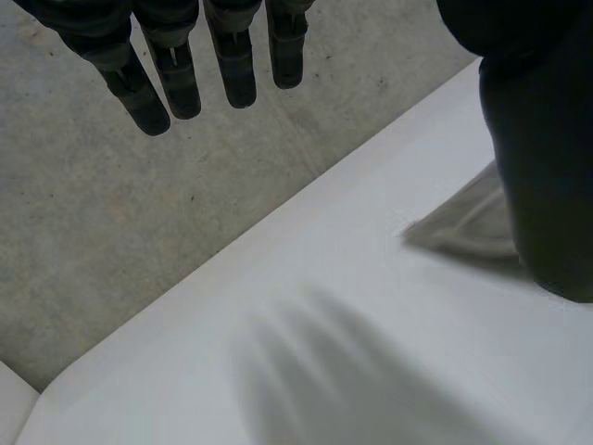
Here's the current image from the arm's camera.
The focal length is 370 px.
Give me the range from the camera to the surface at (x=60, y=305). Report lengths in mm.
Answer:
549 millimetres
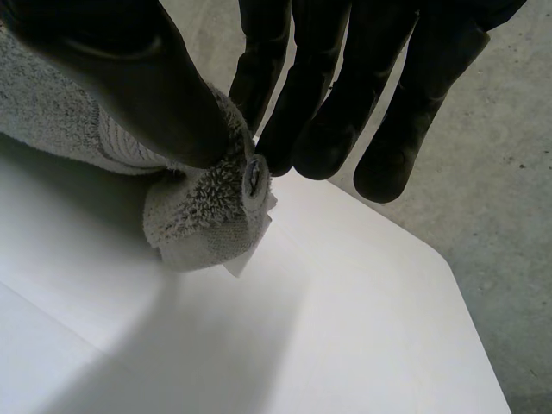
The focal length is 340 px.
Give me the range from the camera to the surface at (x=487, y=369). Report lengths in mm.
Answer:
396 millimetres
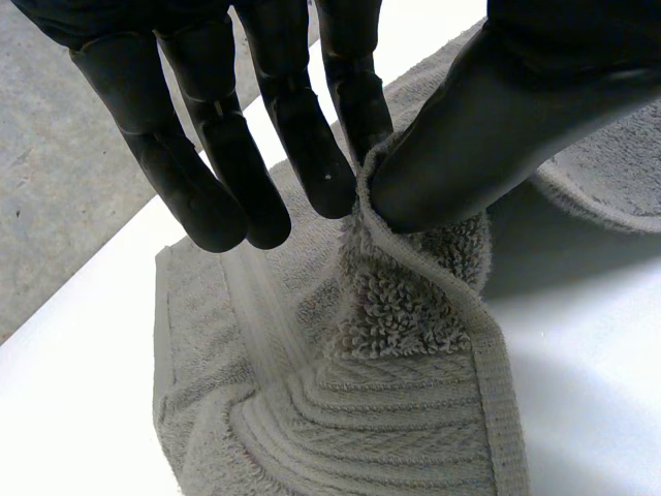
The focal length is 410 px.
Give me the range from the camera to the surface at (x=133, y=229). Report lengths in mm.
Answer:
543 millimetres
